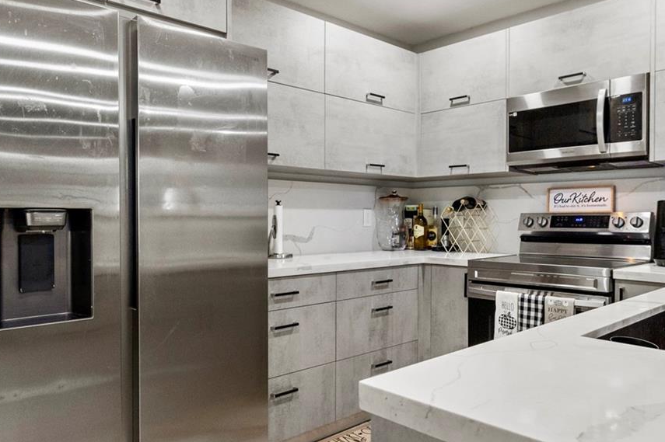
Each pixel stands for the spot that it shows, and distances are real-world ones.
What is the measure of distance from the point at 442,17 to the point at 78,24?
8.31ft

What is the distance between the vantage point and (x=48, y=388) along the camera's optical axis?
153 cm

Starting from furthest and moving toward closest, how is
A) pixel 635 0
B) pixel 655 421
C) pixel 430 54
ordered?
pixel 430 54, pixel 635 0, pixel 655 421

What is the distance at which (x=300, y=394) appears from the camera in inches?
102

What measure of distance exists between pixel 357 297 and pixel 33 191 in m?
1.72

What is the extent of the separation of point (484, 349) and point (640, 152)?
2.10 m

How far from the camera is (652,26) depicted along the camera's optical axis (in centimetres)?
248

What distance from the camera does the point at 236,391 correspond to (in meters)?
1.89

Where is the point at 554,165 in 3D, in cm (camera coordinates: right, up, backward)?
(129, 32, -297)

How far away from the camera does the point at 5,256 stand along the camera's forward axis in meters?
1.52

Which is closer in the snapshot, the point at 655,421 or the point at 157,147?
the point at 655,421

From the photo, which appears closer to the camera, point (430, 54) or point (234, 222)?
point (234, 222)

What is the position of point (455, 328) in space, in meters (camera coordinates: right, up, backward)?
(0.72, -0.63, -3.02)

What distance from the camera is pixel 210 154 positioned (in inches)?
71.8

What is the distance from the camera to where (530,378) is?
2.38 ft

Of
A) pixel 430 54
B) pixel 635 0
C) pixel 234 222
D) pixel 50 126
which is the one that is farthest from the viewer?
pixel 430 54

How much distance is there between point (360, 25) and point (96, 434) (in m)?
3.02

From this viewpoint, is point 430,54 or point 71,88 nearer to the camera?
point 71,88

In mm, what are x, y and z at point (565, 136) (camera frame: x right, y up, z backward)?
(1258, 453, -2749)

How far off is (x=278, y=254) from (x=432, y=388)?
7.81 feet

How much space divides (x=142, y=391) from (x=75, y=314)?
0.31 meters

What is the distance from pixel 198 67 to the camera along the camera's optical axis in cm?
180

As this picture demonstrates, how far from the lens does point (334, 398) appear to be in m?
2.76
